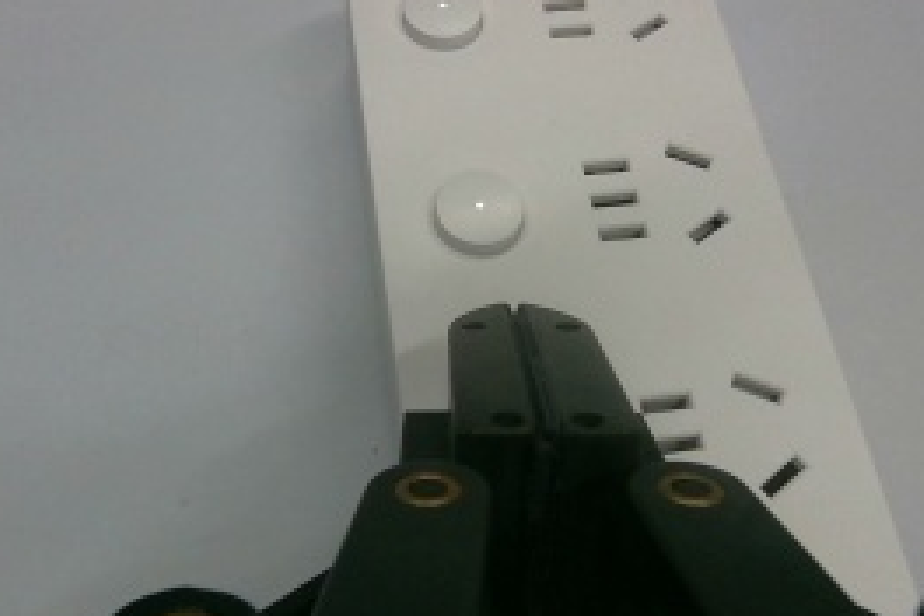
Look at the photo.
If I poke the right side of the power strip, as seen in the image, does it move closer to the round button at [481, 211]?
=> yes
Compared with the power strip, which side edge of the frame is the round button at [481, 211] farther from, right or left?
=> right
